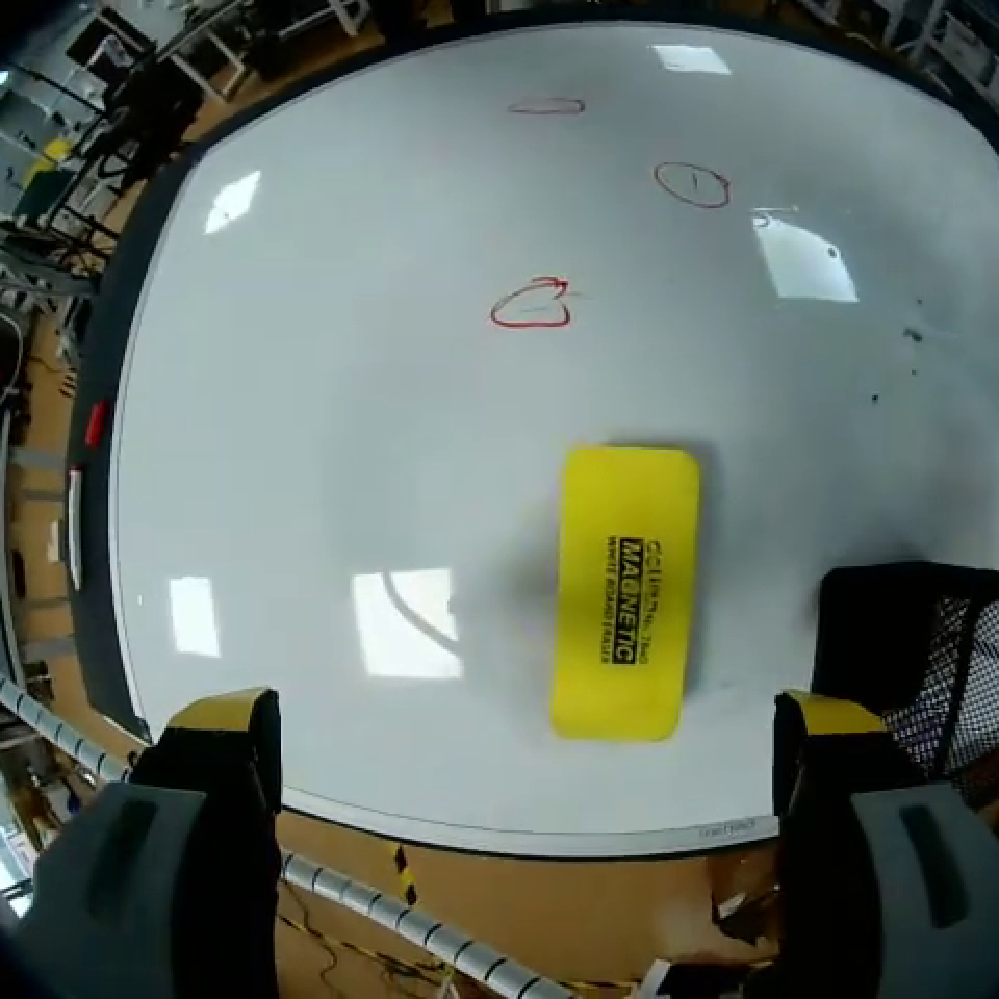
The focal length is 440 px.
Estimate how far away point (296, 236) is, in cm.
21.6
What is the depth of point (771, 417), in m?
0.167
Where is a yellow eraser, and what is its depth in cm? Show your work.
Location: (629, 498)
Endpoints: (559, 590), (692, 596)
Size in the image = √((692 − 559)² + (596 − 590)²) = 133 px
Actual size ≈ 4.8 cm
Distance = focal length × actual size / size in the image = 440 × 4.8 / 133 = 15.9 cm
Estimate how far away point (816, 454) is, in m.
0.162
